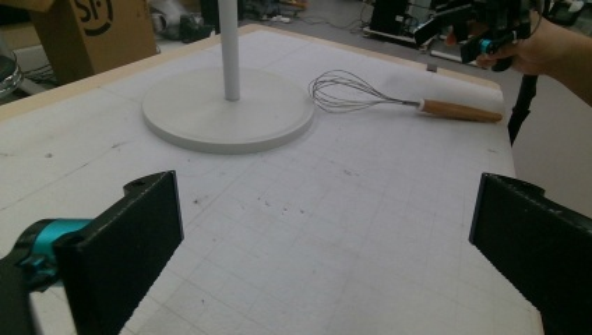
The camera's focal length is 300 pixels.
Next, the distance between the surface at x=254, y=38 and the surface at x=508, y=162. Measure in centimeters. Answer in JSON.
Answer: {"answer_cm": 50.7}
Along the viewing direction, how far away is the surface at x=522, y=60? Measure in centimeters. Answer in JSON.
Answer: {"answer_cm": 41.1}
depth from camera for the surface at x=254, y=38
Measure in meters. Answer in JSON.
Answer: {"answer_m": 0.628}
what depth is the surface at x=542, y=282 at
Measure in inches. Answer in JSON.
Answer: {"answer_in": 2.7}
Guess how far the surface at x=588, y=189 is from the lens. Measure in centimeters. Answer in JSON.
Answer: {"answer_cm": 142.4}
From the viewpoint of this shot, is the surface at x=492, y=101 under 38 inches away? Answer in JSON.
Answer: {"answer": true}
